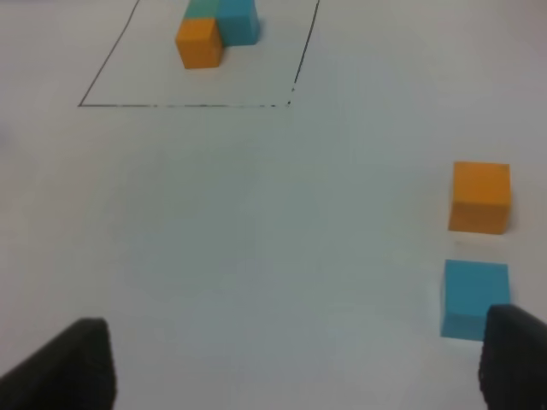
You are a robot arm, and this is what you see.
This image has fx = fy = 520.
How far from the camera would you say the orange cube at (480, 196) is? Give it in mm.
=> 369
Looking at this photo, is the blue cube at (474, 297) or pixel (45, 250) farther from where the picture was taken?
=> pixel (45, 250)
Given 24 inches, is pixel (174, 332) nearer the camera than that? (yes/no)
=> Yes.
